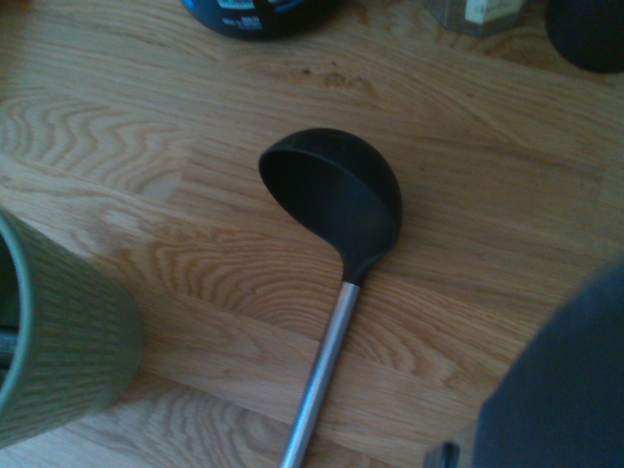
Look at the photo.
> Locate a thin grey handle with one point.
<327, 359>
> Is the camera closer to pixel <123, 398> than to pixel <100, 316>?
No
